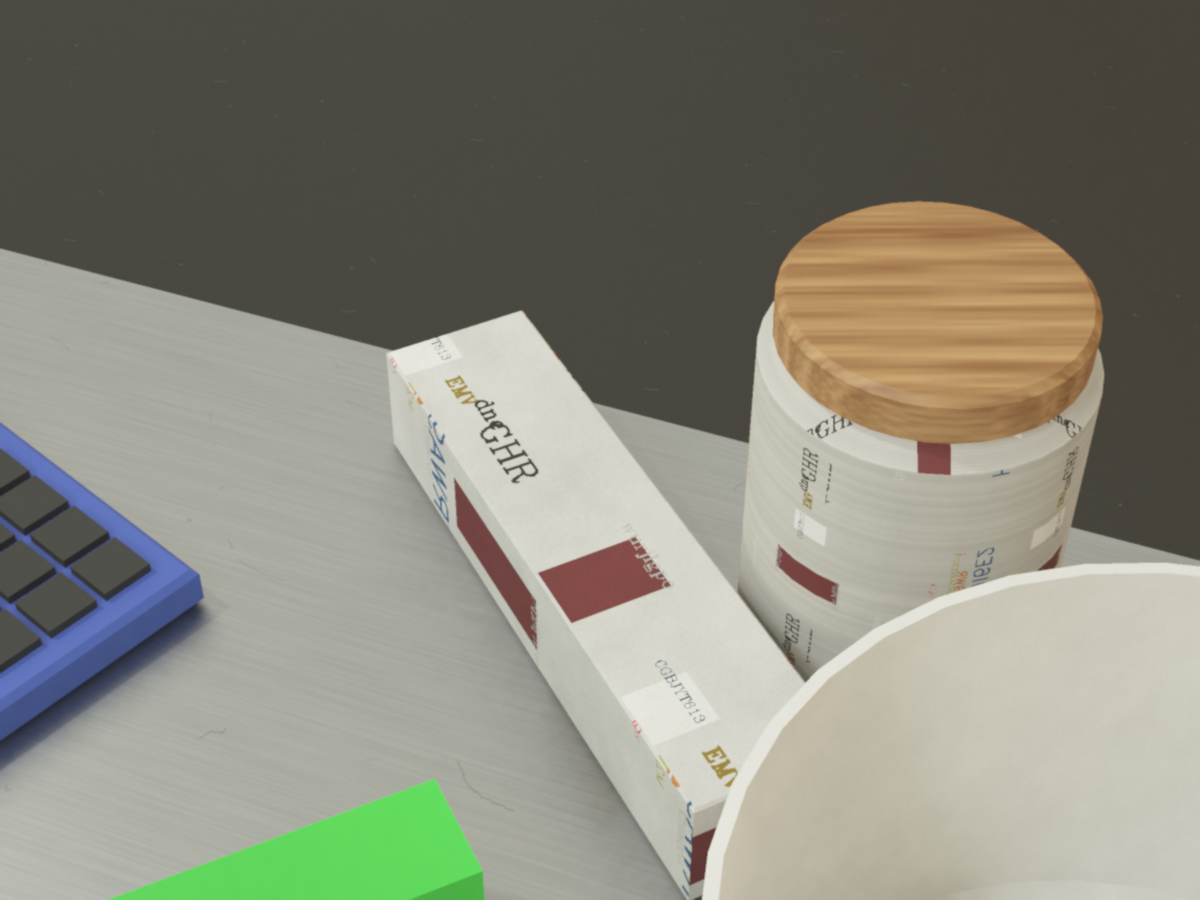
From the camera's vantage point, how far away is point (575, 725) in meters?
0.553

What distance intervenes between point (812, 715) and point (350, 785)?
0.548ft

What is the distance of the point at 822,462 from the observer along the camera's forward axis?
49.0 centimetres

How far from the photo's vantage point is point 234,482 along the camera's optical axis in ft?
2.044

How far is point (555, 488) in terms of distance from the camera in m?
0.567

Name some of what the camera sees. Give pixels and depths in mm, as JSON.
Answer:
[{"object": "box", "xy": [593, 576], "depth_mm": 542}]

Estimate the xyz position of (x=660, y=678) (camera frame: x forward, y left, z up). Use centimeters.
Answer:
(51.7, -1.6, -5.9)

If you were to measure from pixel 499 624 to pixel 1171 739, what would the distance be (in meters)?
0.196

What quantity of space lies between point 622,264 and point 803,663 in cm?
161.9

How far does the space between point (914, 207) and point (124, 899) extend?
26.0cm

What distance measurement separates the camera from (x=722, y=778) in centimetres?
49.3

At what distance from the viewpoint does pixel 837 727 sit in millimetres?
432

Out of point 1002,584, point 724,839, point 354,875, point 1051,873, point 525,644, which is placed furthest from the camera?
point 525,644

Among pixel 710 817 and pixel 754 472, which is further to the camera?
pixel 754 472

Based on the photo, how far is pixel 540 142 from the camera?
7.553ft

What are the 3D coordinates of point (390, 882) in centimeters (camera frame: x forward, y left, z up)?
(46.8, 4.9, -10.1)

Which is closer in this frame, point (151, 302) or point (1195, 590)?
point (1195, 590)

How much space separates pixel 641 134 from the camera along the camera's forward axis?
2315 mm
